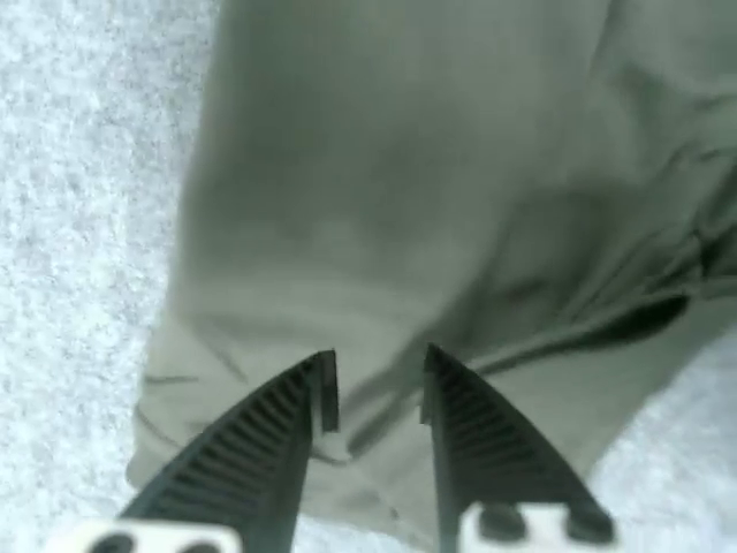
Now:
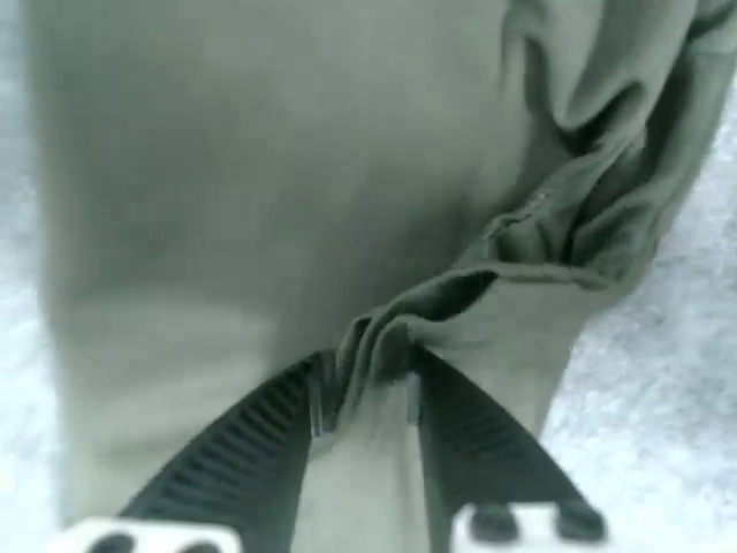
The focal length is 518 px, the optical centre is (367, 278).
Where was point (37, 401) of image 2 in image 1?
[155, 275]
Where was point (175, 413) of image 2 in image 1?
[255, 306]
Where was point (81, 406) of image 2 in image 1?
[186, 281]
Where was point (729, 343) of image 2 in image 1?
out of view
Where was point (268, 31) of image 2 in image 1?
out of view
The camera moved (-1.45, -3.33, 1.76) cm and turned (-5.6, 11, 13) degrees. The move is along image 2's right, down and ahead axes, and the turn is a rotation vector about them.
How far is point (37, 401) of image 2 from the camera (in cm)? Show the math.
Same point in image 1: (155, 275)
Lens distortion: small
With the camera's turn undone = (155, 275) rotated by (5.6, -11, -13) degrees = (27, 287)
Disparity in y = 287 - 401 = -114 px
Pixels from centre = 287 - 278 = 9 px
Depth = (focal length × move down - pixels from centre × move ahead) / disparity = (518 × (-3.33) - 9 × 1.76) / (-114) = (-1724.94 - 15.84) / (-114) = -1740.78 / (-114) = 15.3 cm
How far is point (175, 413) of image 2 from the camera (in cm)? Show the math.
Same point in image 1: (255, 306)
Lens distortion: small
With the camera's turn undone = (255, 306) rotated by (5.6, -11, -13) degrees = (150, 293)
Disparity in y = 293 - 413 = -120 px
Pixels from centre = 293 - 278 = 15 px
Depth = (focal length × move down - pixels from centre × move ahead) / disparity = (518 × (-3.33) - 15 × 1.76) / (-120) = (-1724.94 - 26.4) / (-120) = -1751.34 / (-120) = 14.6 cm
